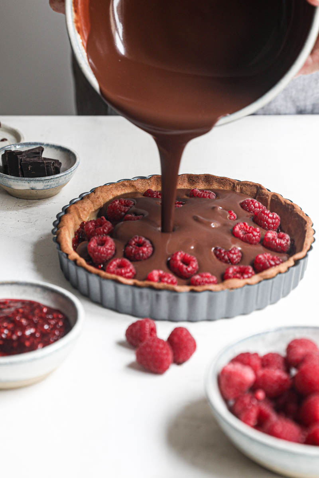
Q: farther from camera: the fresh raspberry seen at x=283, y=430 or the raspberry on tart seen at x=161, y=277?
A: the raspberry on tart
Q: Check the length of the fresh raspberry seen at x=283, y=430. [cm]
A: 2.3 cm
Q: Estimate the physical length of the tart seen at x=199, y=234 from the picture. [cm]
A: 21.8 cm
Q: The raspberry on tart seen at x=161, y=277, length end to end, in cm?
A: 2.3 cm
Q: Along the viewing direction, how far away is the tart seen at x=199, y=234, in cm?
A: 64.6 cm
